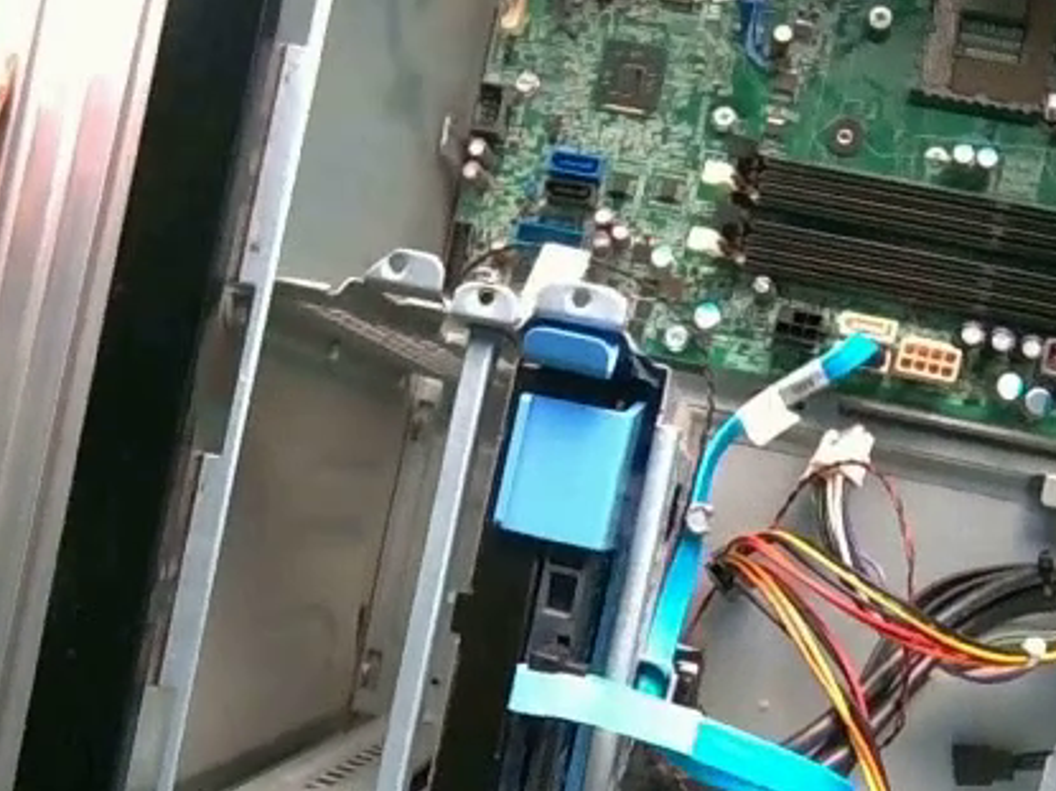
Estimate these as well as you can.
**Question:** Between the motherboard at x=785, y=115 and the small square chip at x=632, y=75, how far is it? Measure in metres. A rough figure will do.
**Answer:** About 0.05 metres

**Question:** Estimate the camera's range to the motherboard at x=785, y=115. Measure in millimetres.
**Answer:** About 323 millimetres

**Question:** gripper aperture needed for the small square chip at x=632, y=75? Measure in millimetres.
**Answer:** About 22 millimetres

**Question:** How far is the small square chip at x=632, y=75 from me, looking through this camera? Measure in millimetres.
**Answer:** About 326 millimetres

